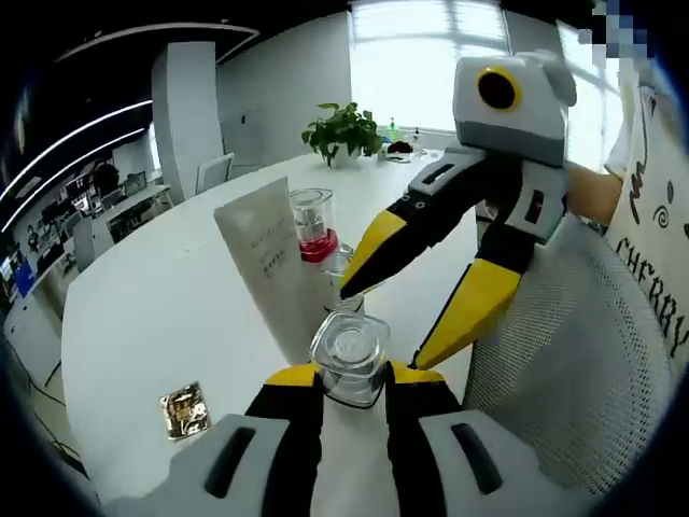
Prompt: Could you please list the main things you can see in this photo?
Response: I can see a white table with clear containers, a pale upright packet, a small shiny packet and a leafy plant, along with yellow-tipped grippers, a mesh bin and an office behind.

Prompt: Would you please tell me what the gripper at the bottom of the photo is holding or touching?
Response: A clear plastic container.

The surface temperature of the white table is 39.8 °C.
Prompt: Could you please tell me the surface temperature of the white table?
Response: The surface temperature of the white table is 39.8 °C.

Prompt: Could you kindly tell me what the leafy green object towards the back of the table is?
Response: It is a potted plant.

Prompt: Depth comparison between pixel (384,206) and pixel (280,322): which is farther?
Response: Pixel (384,206)

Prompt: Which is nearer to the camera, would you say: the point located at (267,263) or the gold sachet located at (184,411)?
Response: The point located at (267,263)

